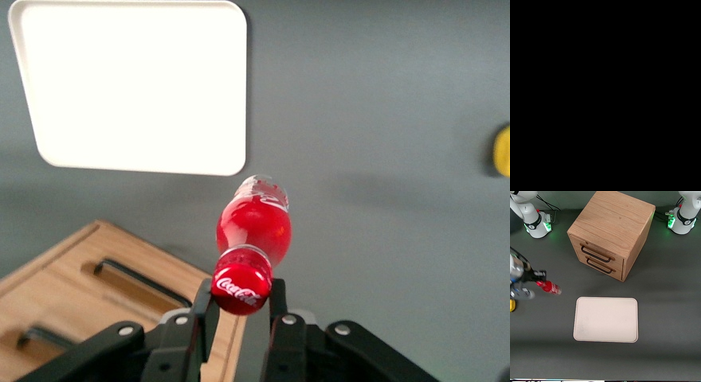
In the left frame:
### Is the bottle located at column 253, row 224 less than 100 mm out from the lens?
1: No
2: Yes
1

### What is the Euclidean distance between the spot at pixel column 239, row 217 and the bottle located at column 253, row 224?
11 mm.

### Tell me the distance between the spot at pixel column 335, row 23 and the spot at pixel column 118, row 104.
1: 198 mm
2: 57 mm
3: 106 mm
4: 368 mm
4

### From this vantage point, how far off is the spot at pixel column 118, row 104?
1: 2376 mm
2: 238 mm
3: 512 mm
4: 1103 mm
3

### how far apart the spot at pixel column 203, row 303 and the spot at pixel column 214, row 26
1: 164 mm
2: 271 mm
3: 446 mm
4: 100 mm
3

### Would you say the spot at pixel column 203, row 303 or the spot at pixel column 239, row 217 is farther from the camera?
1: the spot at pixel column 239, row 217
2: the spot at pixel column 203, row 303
1

